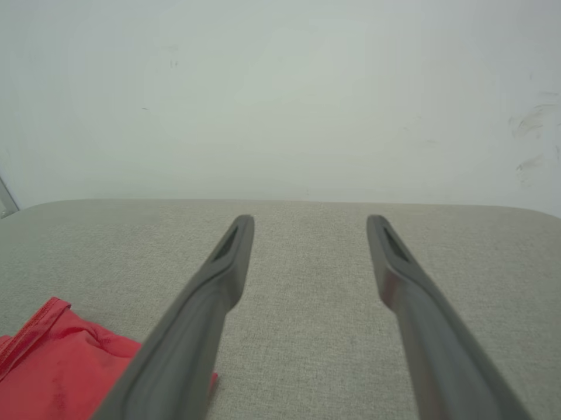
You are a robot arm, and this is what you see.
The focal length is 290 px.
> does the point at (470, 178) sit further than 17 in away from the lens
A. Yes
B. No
A
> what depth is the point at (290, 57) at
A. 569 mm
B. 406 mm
A
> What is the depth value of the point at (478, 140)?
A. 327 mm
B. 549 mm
B
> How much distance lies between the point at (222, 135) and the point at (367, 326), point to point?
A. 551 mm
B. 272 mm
A
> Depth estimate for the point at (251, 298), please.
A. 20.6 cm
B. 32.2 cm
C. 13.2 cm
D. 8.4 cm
B
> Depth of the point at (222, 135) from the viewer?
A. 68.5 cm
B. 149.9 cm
A
